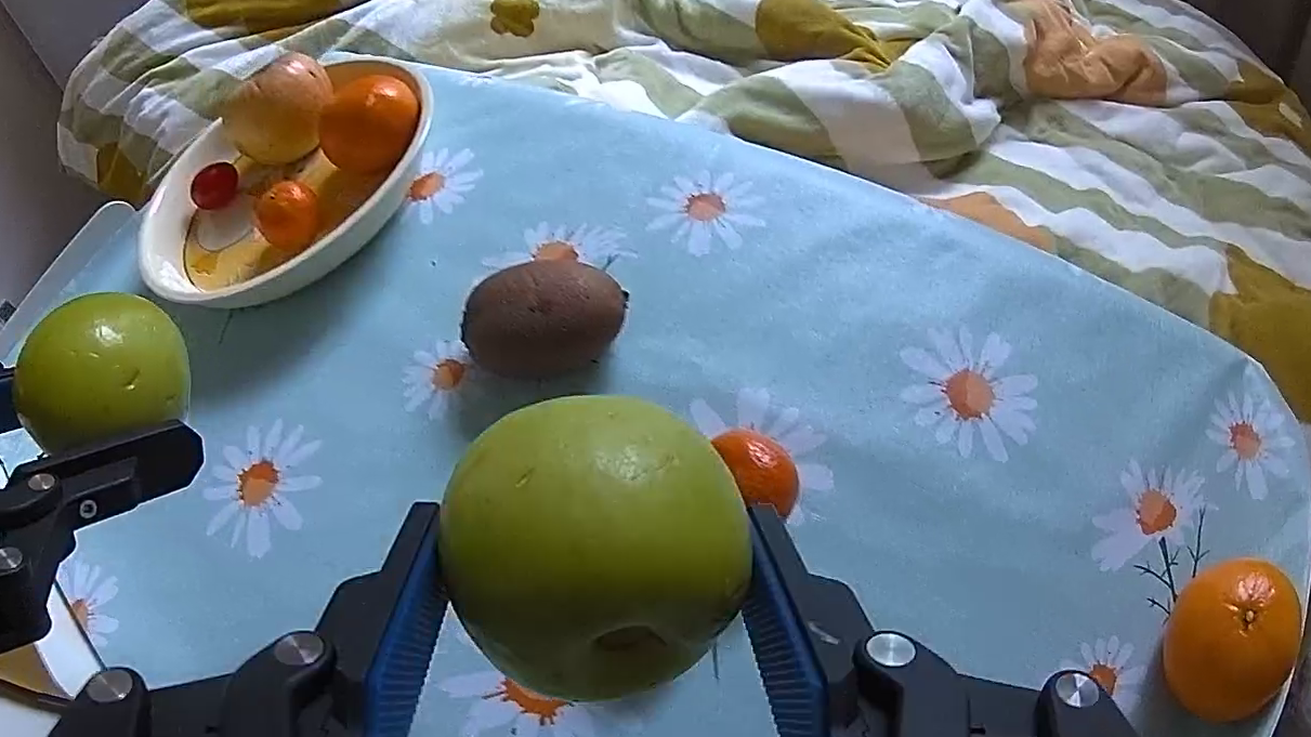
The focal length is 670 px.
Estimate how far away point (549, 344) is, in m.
0.248
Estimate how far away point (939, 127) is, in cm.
50.9
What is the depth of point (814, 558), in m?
0.213
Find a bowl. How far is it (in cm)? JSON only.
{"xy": [168, 212], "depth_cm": 35.7}
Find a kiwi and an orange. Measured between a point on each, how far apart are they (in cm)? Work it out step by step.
Kiwi: pixel (541, 315), depth ≈ 24.6 cm
Orange: pixel (367, 130), depth ≈ 32.5 cm
Difference in the image plane ≈ 14.5 cm
Depth difference = 32.5 - 24.6 = 7.9 cm
Total distance = √(difference in the image plane² + depth difference²) = √(14.5² + 7.9²) = 16.5 cm
